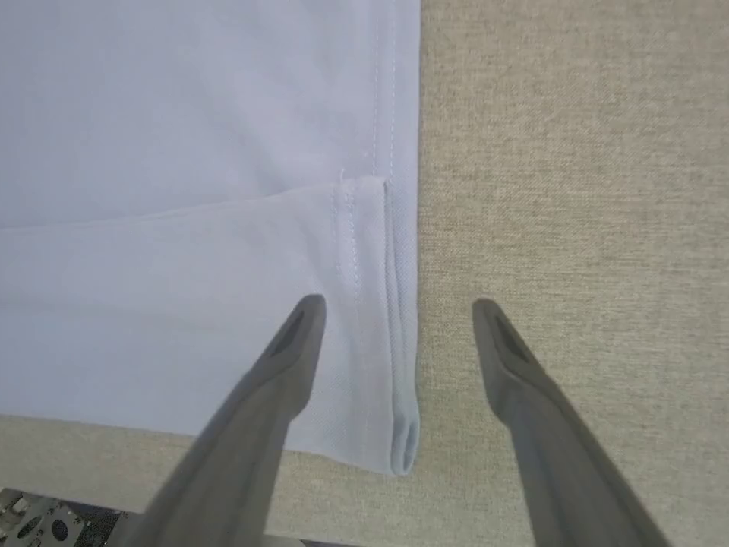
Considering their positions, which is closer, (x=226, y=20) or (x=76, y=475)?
(x=226, y=20)

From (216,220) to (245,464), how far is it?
10.3 centimetres

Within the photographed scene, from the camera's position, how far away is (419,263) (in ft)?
0.443

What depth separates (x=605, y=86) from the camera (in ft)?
0.391

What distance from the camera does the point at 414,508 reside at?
0.477ft

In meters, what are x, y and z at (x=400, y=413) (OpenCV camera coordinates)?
(0.014, 0.052, 0.139)

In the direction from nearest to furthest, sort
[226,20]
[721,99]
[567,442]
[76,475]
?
[567,442], [721,99], [226,20], [76,475]

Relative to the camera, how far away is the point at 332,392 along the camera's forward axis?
14.6 centimetres

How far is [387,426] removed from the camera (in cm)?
13.9

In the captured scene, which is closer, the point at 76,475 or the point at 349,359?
the point at 349,359

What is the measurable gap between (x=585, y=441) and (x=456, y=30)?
0.132 metres

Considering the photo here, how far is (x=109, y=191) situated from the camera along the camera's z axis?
0.157 m

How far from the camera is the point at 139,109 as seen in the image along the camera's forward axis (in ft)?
0.501

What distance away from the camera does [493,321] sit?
96mm

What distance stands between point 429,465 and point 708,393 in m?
0.100

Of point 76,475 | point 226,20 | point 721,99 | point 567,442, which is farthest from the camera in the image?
point 76,475

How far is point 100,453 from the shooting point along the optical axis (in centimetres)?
17.2

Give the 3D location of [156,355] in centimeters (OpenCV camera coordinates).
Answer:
(-8.5, 3.4, 15.6)

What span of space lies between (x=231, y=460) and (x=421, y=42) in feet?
0.454

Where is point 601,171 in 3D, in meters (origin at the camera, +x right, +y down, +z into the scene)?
(0.080, -0.034, 0.120)

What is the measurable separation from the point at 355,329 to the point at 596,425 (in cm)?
9.2

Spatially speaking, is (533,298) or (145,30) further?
(145,30)
